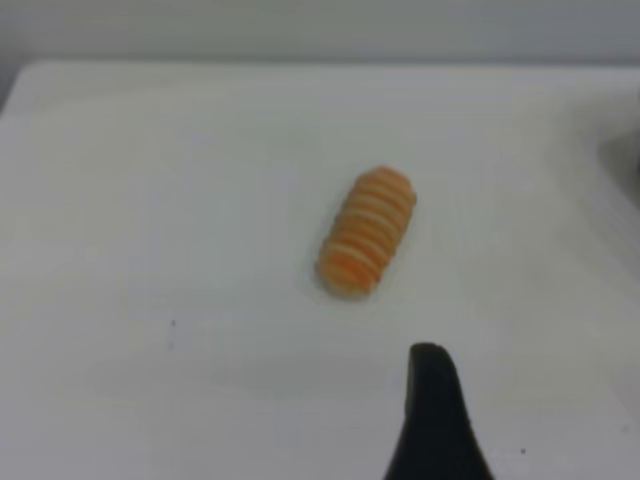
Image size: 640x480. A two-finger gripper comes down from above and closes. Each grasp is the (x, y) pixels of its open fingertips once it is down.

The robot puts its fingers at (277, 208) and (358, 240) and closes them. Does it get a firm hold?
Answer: No

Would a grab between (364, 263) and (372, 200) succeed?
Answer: No

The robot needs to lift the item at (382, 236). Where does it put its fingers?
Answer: [[325, 218], [410, 249]]

